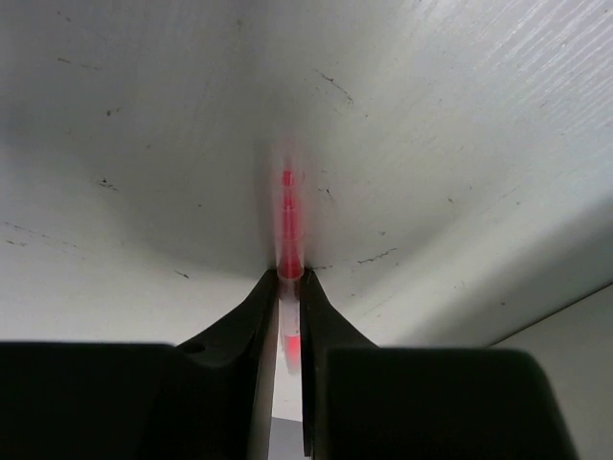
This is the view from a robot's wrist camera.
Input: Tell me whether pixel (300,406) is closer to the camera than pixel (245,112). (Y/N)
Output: N.
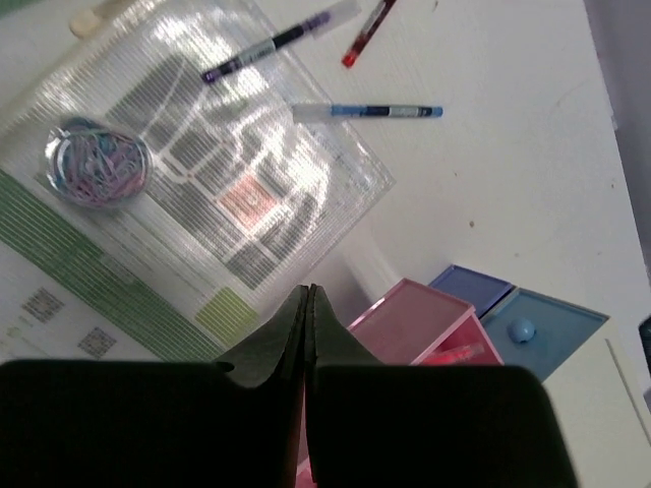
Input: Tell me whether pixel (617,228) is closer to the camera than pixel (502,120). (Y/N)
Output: N.
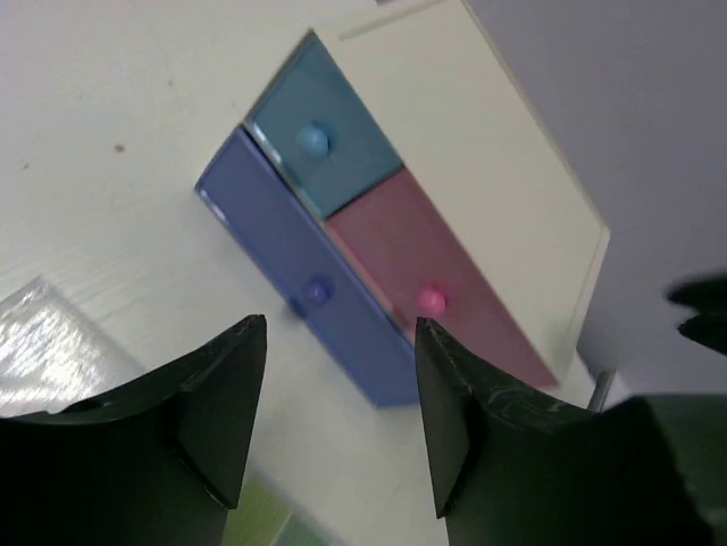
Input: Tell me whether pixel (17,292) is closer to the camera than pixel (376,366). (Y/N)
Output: Y.
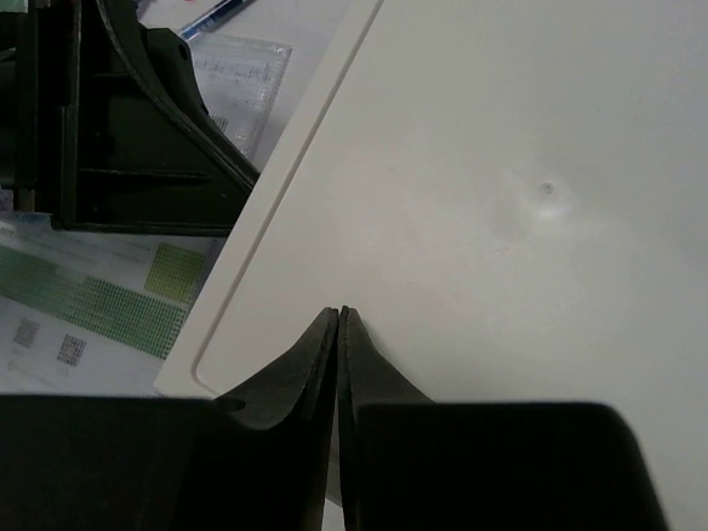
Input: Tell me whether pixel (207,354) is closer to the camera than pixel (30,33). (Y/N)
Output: Y.
